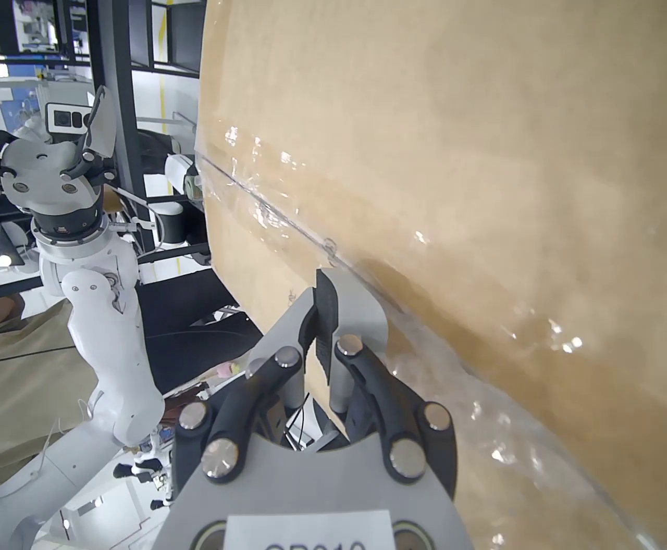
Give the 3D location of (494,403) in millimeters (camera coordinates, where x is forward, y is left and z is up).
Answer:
(91, -63, -48)

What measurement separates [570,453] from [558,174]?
8.8cm

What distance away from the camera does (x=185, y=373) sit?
658 mm

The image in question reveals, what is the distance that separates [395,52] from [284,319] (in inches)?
4.15

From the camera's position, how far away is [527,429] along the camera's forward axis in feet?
0.276

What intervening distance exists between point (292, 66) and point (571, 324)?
0.153 m

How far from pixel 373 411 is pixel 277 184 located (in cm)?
12.9

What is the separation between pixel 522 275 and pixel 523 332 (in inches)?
0.74

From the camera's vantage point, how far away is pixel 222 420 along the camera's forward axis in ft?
0.206

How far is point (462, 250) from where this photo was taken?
8.5cm

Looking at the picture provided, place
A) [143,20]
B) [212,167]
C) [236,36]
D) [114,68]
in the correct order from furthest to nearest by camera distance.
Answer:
[143,20]
[114,68]
[212,167]
[236,36]

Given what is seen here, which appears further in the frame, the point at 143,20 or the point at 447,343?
the point at 143,20

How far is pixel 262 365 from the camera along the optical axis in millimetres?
79

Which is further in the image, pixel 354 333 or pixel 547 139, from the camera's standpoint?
pixel 354 333

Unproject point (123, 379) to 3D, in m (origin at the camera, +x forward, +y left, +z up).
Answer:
(0.389, 0.322, -0.166)

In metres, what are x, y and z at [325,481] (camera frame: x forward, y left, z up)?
(0.053, 0.000, -0.045)

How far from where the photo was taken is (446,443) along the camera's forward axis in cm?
6.2

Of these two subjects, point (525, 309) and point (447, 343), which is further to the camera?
point (447, 343)

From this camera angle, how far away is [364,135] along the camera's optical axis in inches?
3.93

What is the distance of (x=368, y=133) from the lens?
3.87 inches

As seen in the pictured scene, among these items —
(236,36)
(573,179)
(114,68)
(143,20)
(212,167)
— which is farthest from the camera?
(143,20)

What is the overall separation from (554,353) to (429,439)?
0.048m

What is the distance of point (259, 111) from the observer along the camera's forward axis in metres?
0.143
